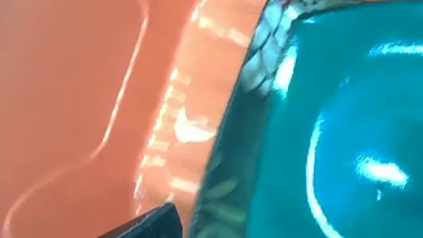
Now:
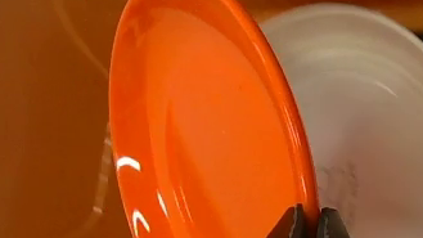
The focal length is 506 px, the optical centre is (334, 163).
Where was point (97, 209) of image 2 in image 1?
[104, 140]
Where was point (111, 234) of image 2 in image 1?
[114, 169]
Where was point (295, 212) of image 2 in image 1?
on the gripper
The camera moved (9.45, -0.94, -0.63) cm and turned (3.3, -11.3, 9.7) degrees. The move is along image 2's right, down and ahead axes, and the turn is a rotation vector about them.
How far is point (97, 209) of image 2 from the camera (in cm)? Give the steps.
Match in image 1: (104, 140)
Lens distortion: small
Without the rotation = (104, 140) rotated by (-3.3, 11.3, -9.7) degrees = (217, 198)
Shift in x = 217 − 97 = 120 px
Pixels from centre = 217 − 334 = -117 px
Depth = (focal length × move right − pixels from centre × move ahead) ÷ shift = (506 × 9.45 − (-117) × (-0.63)) ÷ 120 = (4781.7 − 73.71) ÷ 120 = 4707.99 ÷ 120 = 39.2 cm
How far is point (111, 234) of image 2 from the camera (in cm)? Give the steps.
Match in image 1: (114, 169)
Lens distortion: small
Without the rotation = (114, 169) rotated by (-3.3, 11.3, -9.7) degrees = (230, 224)
Shift in x = 230 − 111 = 119 px
Pixels from centre = 230 − 334 = -104 px
Depth = (focal length × move right − pixels from centre × move ahead) ÷ shift = (506 × 9.45 − (-104) × (-0.63)) ÷ 119 = (4781.7 − 65.52) ÷ 119 = 4716.18 ÷ 119 = 39.6 cm
